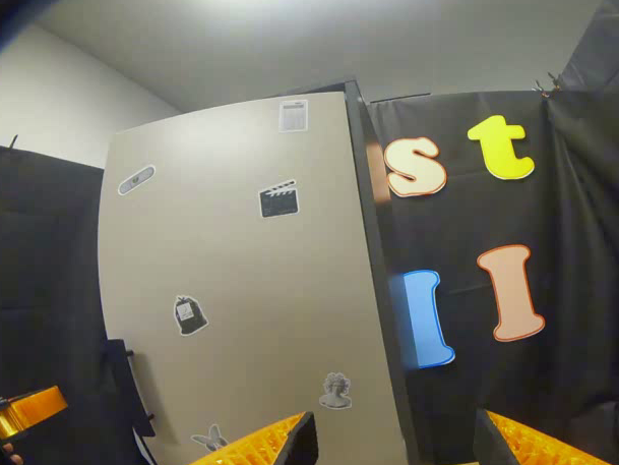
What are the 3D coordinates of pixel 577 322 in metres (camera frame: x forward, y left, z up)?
(0.697, -0.800, -0.287)

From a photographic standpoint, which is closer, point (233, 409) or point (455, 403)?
point (233, 409)

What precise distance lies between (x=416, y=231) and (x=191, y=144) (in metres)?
0.697

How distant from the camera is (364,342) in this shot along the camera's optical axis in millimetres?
342

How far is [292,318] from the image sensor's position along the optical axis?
363 millimetres

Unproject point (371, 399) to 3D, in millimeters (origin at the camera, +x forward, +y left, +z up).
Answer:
(325, -63, -217)

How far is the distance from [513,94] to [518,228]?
67.7 centimetres

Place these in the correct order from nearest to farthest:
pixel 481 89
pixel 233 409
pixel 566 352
pixel 233 409 → pixel 566 352 → pixel 481 89

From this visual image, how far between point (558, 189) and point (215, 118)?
105.8 cm

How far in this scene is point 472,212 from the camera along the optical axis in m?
0.902

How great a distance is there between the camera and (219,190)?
411mm

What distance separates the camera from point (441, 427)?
2.372ft

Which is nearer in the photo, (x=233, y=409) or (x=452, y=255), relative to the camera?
(x=233, y=409)

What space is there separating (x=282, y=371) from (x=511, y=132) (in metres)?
1.142

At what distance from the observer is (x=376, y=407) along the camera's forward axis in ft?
1.054

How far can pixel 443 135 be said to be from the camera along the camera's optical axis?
1010 millimetres

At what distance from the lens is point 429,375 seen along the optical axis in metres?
0.775

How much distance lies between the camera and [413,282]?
0.824 m

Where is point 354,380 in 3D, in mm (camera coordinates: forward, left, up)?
(334, -45, -190)

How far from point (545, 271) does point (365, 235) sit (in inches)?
31.06

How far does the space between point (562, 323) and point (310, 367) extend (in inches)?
34.18

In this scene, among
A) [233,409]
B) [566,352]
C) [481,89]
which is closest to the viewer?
[233,409]

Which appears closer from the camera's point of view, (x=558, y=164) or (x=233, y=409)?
(x=233, y=409)
